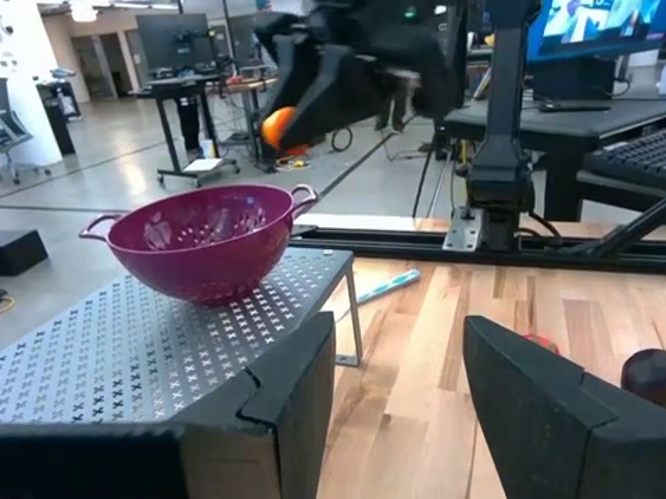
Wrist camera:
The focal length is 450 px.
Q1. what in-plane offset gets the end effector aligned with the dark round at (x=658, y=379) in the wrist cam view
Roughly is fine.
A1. right: 0.24 meters, then down: 0.18 meters

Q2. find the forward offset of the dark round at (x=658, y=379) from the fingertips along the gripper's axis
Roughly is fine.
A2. 0.23 meters

